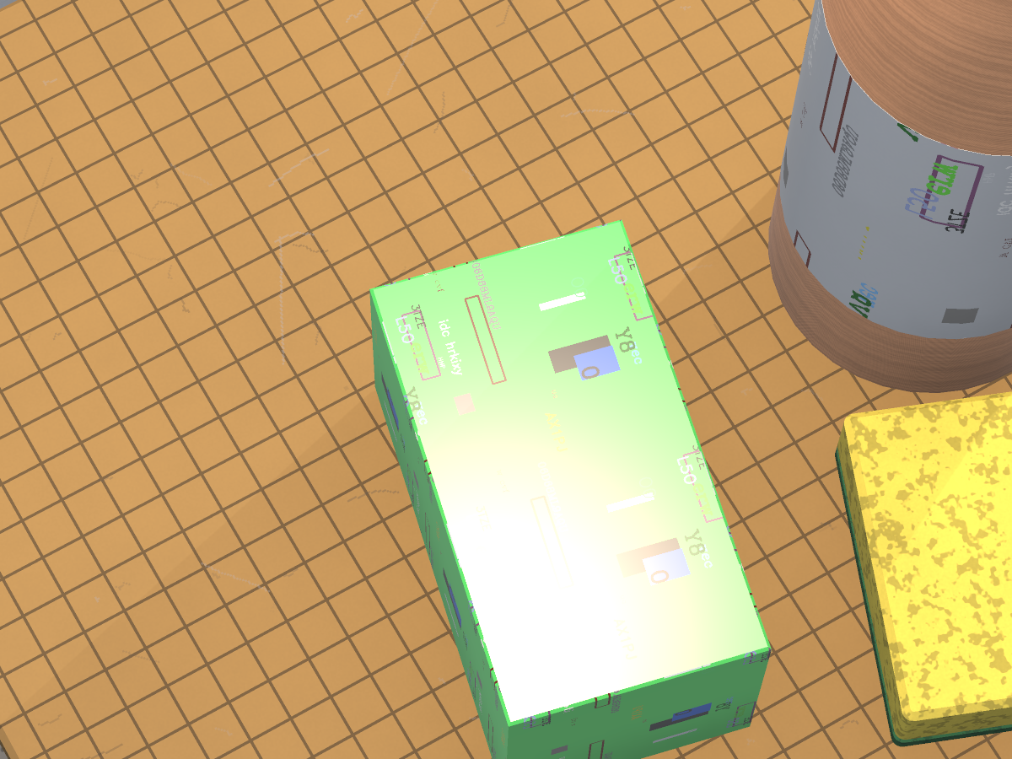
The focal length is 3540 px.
Operator: What's the z-distance of the box seen at (x=567, y=503) from the camera in cm?
Robot: 89.6
Operator: What's the z-distance of the point at (x=82, y=686) from the camera in cm?
Robot: 95.0
Operator: What's the z-distance of the point at (x=481, y=508) from the camera in cm?
Robot: 89.5
Operator: What's the z-distance of the point at (x=963, y=711) from the camera in cm?
Robot: 92.4
Operator: What's the z-distance of the point at (x=975, y=527) from the camera in cm?
Robot: 94.1
Operator: What's the z-distance of the point at (x=860, y=530) from the camera in cm?
Robot: 95.0
Operator: How far from the camera would you say the point at (x=956, y=577) is in cm?
Robot: 93.6
